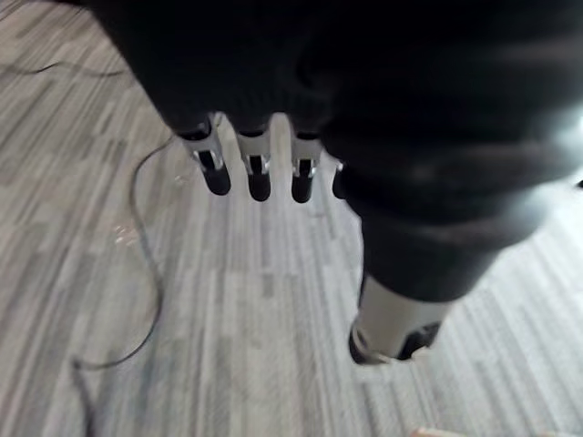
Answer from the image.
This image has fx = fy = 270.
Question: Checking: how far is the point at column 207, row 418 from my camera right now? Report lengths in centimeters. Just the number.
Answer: 49.1

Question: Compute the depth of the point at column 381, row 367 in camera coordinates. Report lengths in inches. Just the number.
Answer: 25.1

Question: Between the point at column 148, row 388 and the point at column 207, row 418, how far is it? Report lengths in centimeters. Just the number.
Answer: 11.9

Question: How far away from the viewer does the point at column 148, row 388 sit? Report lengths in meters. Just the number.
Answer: 0.492

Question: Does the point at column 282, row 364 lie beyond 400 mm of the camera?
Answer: Yes

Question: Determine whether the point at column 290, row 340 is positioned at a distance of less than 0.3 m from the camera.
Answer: No

